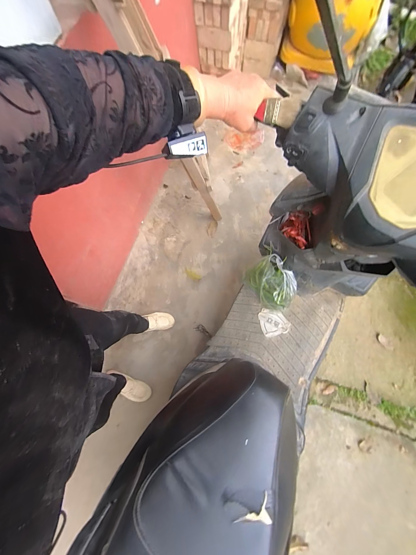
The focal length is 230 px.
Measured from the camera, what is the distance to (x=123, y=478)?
22.94 inches

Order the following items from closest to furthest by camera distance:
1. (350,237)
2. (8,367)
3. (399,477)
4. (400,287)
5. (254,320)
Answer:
1. (8,367)
2. (350,237)
3. (254,320)
4. (399,477)
5. (400,287)

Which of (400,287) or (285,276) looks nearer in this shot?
(285,276)

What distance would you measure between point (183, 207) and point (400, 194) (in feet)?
4.709

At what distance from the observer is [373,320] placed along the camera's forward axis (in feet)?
4.685

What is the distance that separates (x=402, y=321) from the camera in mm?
1430

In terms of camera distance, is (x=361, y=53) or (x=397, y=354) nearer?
(x=397, y=354)

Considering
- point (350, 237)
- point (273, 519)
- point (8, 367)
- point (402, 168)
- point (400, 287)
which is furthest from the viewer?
point (400, 287)

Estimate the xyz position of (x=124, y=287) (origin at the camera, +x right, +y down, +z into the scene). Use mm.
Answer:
(-532, 62, 1449)

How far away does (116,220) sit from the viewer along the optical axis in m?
1.238

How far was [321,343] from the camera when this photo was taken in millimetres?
986

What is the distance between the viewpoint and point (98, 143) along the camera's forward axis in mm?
254

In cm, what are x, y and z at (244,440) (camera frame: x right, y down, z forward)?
(8.3, 36.8, 51.1)

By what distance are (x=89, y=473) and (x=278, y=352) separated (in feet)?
3.469

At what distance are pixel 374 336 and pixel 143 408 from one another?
1.428 metres

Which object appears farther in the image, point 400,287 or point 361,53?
point 361,53

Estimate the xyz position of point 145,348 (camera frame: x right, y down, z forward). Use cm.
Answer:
(-36.2, 41.2, 131.4)

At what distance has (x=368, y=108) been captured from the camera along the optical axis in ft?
1.131

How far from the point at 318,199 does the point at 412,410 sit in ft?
4.958

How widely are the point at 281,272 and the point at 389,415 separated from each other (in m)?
1.136

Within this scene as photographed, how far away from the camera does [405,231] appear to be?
342mm

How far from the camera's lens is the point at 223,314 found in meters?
1.349

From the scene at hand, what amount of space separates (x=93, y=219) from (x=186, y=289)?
65.2 centimetres
